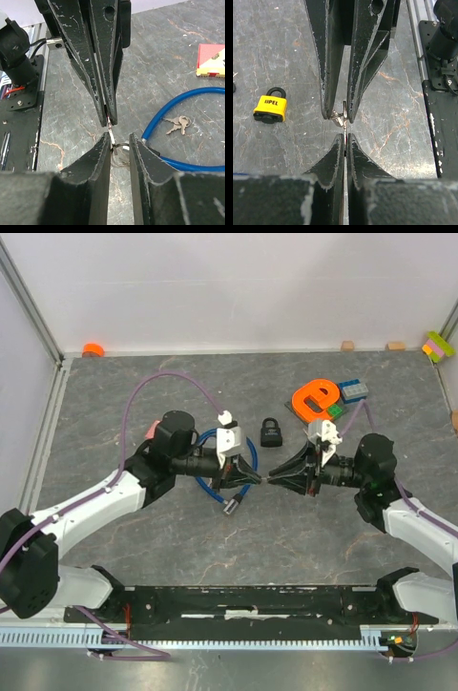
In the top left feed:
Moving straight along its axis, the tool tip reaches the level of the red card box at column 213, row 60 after 11.1 in.
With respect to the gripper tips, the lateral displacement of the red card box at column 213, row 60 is 7.8 in right.
